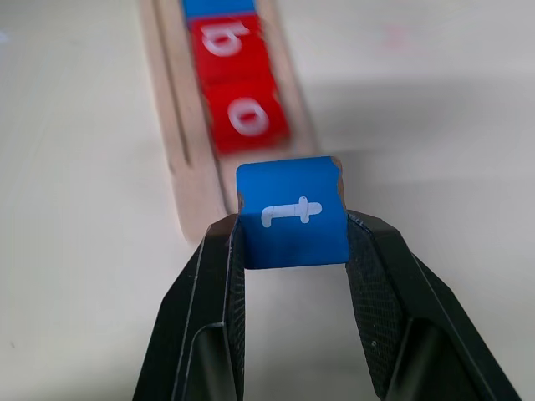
If a torch held at the camera lights two identical objects, which ends up lit more weakly, the red block at (247, 120) or the blue block at (292, 217)? the red block
Moving straight at a fixed speed, which of the blue block at (292, 217) or the red block at (247, 120) would take the camera fewer seconds to touch? the blue block
